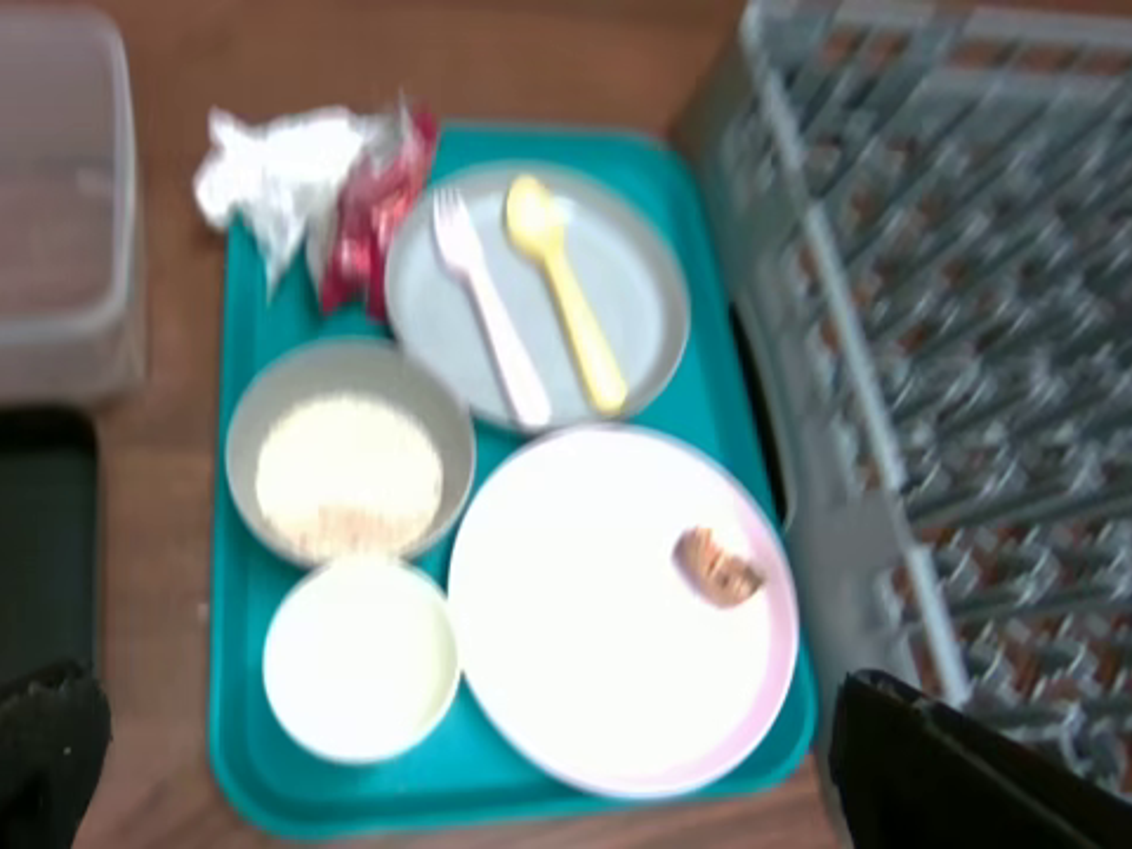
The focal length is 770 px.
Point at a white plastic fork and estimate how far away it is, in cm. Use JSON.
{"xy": [456, 237], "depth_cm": 47.9}
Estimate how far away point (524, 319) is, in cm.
47.1
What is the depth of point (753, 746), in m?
0.37
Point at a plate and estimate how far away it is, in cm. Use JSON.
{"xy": [628, 680], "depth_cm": 39.3}
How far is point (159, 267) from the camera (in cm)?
45.4
